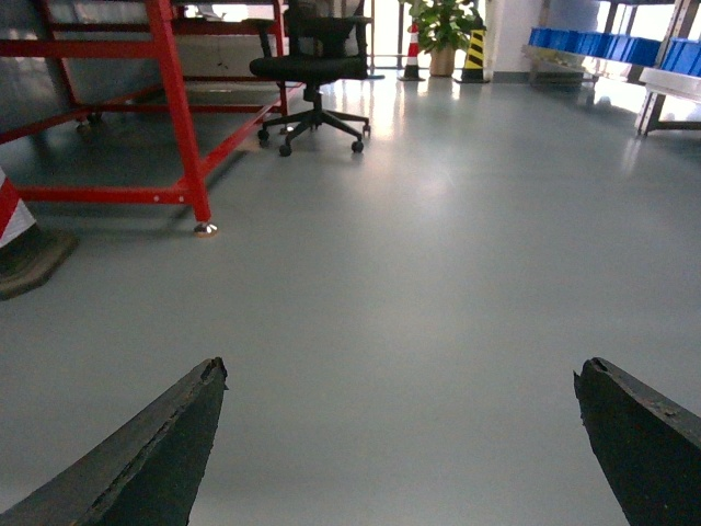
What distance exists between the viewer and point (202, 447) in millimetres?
88

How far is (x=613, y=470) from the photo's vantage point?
0.289ft

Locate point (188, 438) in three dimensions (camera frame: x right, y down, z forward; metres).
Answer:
(-0.031, 0.031, 0.081)

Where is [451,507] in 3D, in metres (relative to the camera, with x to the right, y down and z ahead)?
(0.145, 0.364, 0.681)

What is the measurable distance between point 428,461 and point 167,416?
2.466 ft

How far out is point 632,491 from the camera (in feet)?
0.272

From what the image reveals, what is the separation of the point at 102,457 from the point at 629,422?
0.092 meters

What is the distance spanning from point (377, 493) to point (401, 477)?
0.050 metres

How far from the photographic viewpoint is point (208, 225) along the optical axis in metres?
1.483

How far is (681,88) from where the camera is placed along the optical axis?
2154mm

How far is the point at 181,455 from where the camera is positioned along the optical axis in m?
0.079

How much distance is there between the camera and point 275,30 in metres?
2.368

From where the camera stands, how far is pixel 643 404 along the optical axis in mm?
82

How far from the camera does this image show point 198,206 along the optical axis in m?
1.435

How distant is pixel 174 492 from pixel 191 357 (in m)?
0.961

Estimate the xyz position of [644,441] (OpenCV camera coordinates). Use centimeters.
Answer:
(5.2, 3.0, 7.9)

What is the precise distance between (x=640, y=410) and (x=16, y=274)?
1500 millimetres
